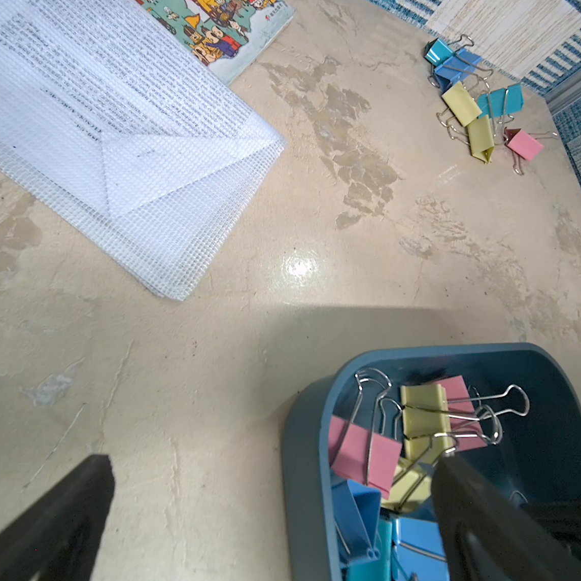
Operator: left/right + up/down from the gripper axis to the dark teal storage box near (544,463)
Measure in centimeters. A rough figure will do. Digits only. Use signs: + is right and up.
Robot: 22, -17
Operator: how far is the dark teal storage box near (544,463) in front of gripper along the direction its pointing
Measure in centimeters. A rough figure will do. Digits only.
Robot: 12
